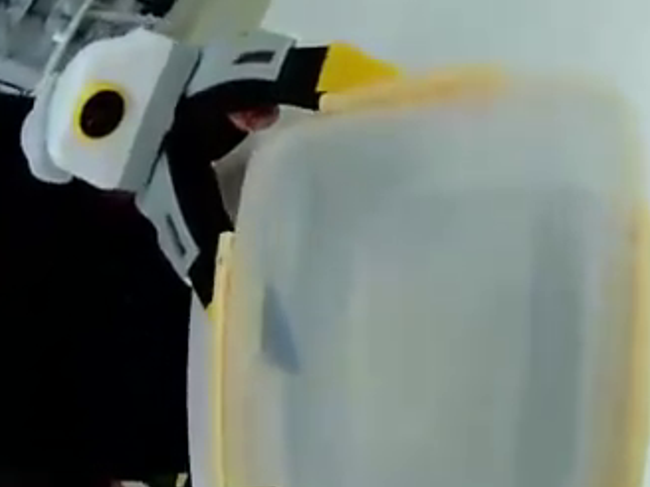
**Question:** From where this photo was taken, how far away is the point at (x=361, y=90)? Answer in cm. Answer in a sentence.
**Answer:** I'd estimate 16.0 centimetres.

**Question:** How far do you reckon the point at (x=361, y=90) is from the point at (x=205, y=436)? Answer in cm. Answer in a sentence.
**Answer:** My estimate is 25.3 centimetres.

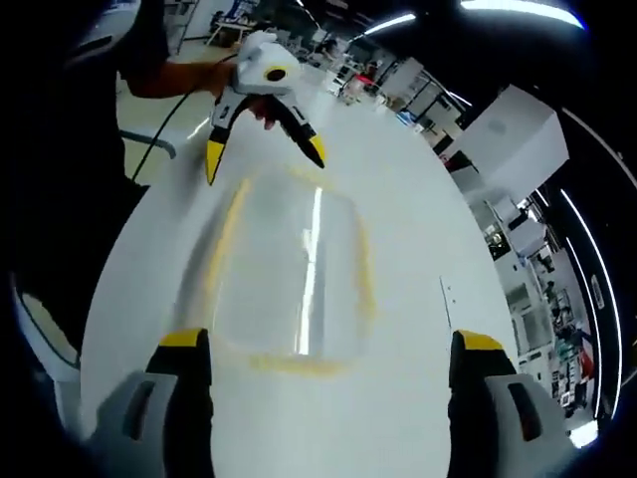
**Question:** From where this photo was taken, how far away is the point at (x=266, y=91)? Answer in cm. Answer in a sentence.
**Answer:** I'd estimate 20.9 centimetres.

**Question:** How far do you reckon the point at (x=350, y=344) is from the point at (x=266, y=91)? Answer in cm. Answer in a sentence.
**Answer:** My estimate is 34.1 centimetres.

